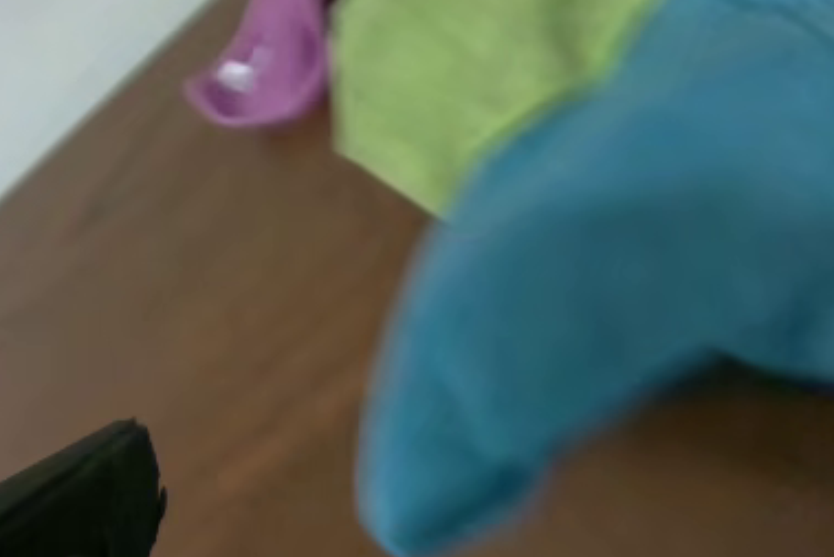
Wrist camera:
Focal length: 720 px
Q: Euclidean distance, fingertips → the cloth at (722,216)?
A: 12.5 centimeters
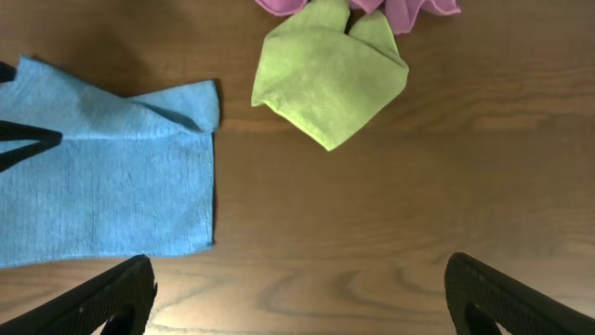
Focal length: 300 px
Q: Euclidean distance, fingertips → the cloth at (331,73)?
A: 31.4 centimeters
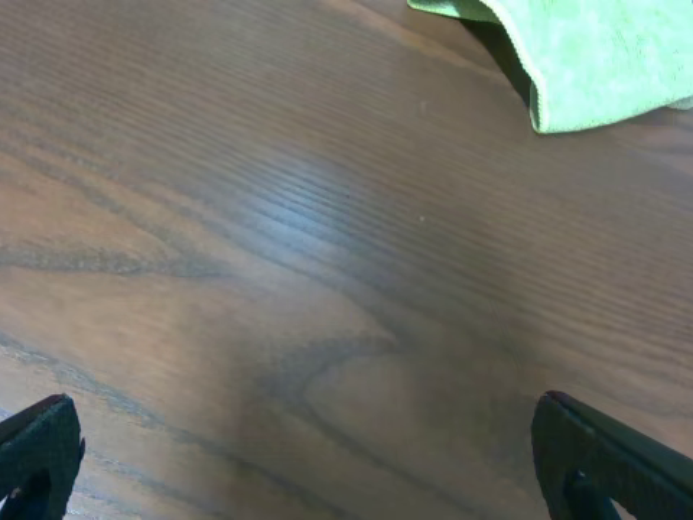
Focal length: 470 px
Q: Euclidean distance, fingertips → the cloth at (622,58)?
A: 29.9 centimeters
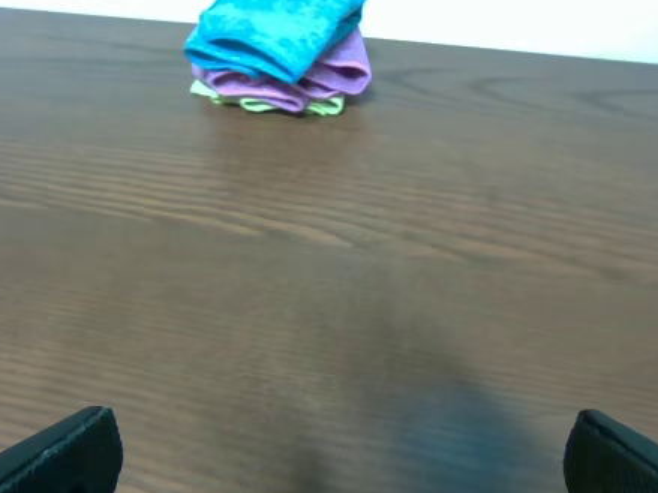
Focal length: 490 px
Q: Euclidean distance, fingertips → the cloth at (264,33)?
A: 36.3 centimeters
